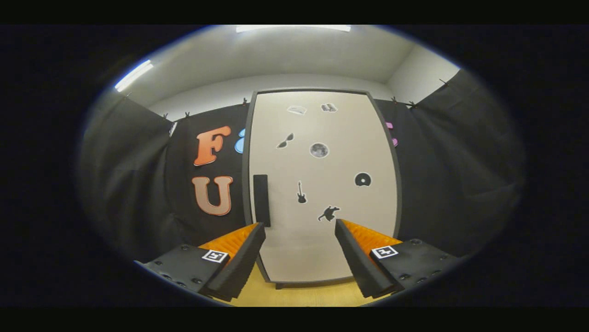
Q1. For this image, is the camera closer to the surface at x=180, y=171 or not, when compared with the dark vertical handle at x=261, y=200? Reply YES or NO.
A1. NO

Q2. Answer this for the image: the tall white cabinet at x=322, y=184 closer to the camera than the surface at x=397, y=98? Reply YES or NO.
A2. YES

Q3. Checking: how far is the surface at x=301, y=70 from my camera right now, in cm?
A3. 163.9

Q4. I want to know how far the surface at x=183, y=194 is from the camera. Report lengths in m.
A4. 0.808

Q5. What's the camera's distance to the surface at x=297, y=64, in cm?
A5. 150.5

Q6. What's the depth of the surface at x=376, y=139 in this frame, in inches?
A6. 14.5

